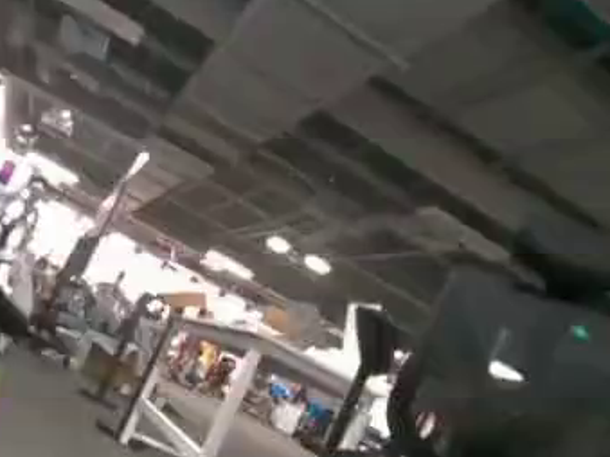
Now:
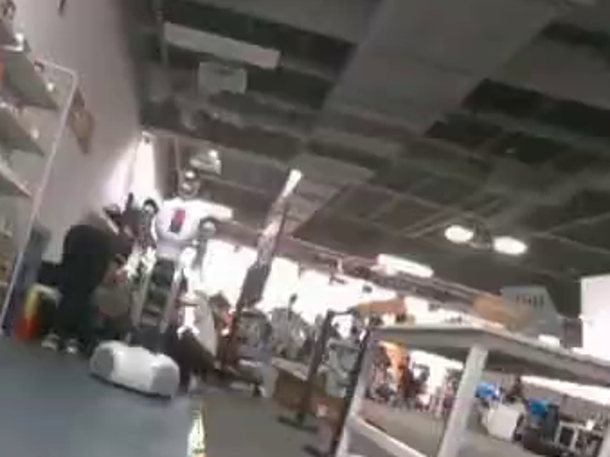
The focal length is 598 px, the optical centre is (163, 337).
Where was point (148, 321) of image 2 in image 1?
out of view
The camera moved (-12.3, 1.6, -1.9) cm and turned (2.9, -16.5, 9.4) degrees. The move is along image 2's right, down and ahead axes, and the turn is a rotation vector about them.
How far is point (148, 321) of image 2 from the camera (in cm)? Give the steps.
In image 1: out of view, so can't triangulate
Estimated depth ~ 462.2 cm
